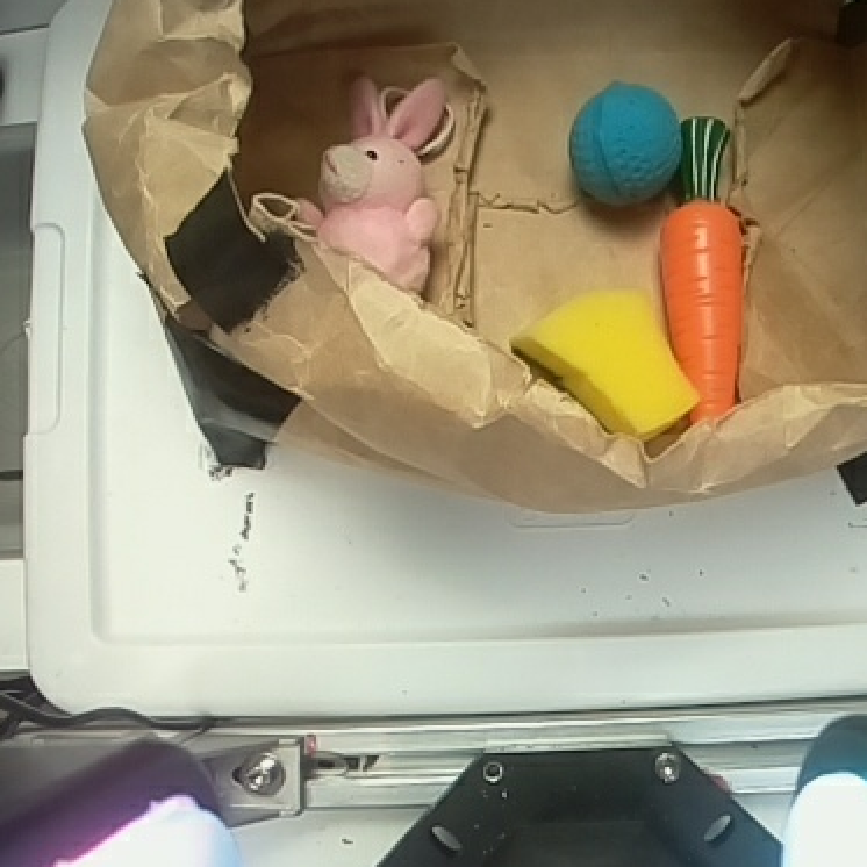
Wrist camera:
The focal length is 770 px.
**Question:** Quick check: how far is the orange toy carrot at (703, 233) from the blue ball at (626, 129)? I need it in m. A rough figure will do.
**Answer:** 0.04 meters.

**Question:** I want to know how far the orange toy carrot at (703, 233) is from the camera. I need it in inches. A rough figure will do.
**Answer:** 10 inches.

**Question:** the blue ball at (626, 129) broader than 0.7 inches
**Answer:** Yep.

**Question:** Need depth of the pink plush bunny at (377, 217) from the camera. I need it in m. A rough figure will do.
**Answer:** 0.25 meters.

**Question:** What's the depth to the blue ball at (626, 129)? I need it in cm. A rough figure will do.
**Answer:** 25 centimeters.

